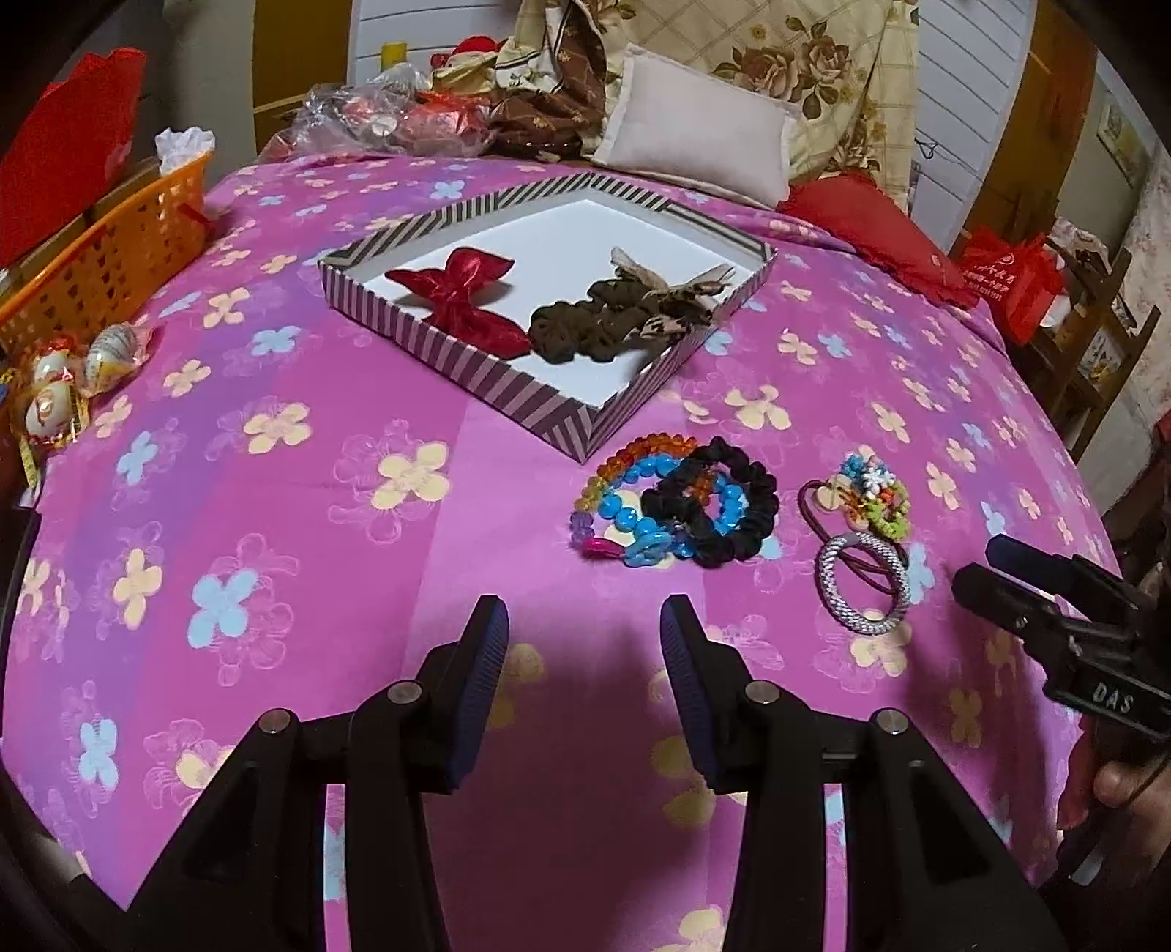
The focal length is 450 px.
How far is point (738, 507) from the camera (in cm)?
20.1
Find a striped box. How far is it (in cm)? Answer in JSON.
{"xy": [563, 421], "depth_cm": 19.6}
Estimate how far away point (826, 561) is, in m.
0.19
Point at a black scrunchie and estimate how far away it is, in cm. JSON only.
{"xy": [664, 504], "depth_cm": 18.4}
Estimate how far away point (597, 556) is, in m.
0.18
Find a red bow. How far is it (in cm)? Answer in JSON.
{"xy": [469, 269], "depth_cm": 26.2}
